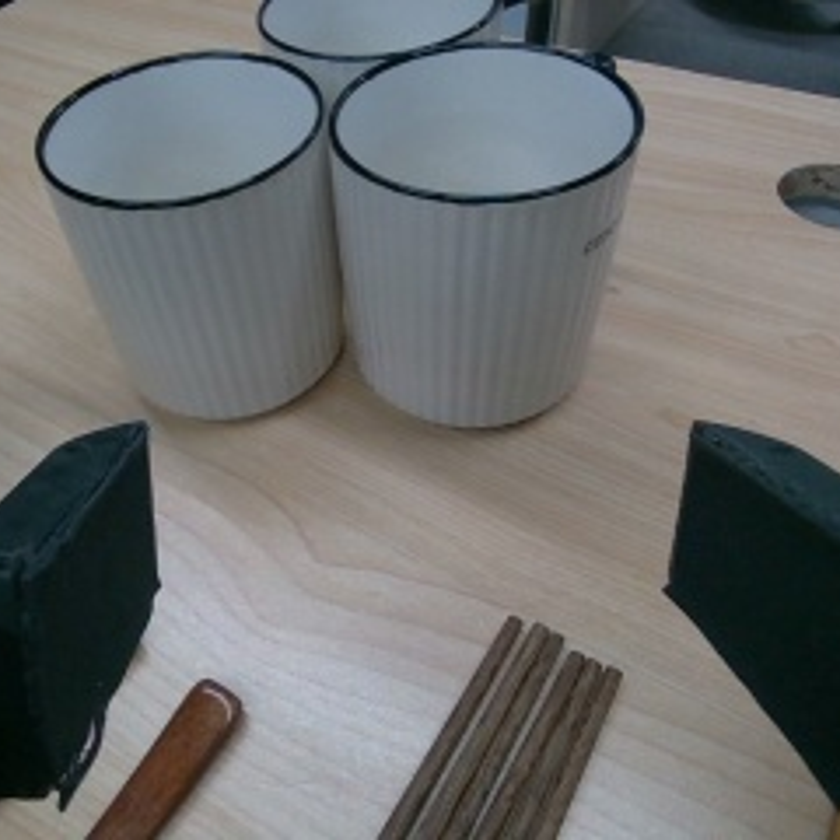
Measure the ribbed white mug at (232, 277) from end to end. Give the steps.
Physical size ≈ 12.2 cm
Opposite edges: (155, 61), (277, 404)
Size in the image = sqrt((277 - 155)^2 + (404 - 61)^2) = 364 px
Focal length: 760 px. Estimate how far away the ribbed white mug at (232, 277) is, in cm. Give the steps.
Distance = focal length * physical size / size in the image = 760 * 12.2 / 364 = 25.5 cm
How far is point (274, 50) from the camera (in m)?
0.256
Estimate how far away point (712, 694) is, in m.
0.199
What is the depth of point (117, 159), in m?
0.255
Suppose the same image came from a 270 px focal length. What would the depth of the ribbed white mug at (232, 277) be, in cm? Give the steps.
Distance = focal length * physical size / size in the image = 270 * 12.2 / 364 = 9.0 cm
